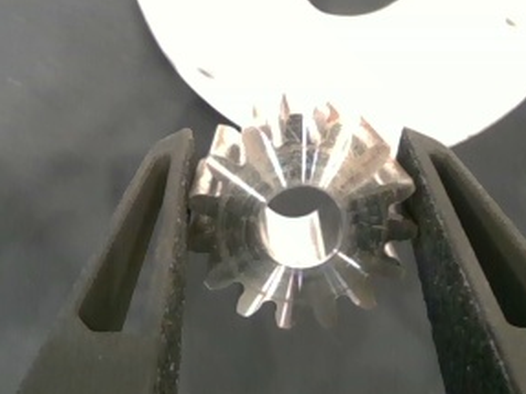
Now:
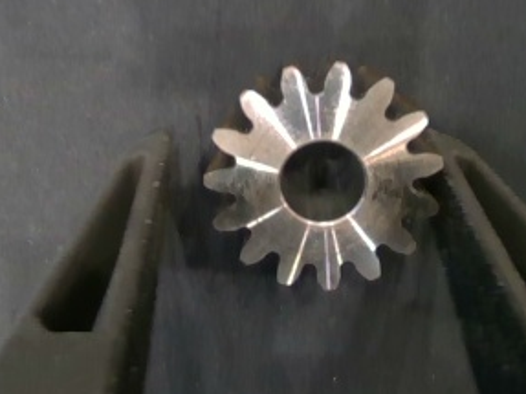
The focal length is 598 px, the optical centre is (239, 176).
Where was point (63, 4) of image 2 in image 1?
out of view
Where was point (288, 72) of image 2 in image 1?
out of view
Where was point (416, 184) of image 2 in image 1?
on the gripper
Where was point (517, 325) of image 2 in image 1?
on the gripper
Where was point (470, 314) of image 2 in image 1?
on the gripper
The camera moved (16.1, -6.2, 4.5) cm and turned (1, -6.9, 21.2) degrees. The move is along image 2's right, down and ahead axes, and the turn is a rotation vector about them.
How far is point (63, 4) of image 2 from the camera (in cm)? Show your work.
In image 1: out of view, so can't triangulate
Depth by eye: about 12.5 cm
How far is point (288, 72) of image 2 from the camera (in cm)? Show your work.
In image 1: out of view, so can't triangulate
Depth by eye: about 11.0 cm
